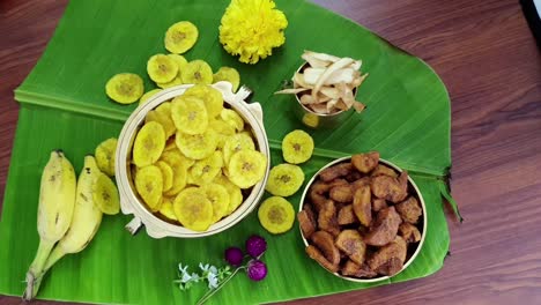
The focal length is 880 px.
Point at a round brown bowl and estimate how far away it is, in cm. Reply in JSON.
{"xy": [420, 225], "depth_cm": 91.5}
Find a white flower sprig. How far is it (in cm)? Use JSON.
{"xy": [204, 276], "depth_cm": 92.1}
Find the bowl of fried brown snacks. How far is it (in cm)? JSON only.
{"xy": [362, 218], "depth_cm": 88.2}
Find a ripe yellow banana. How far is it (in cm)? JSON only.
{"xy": [52, 213], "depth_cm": 89.7}
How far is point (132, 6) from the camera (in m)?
0.971
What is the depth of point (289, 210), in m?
0.935
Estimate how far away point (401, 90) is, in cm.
97.3
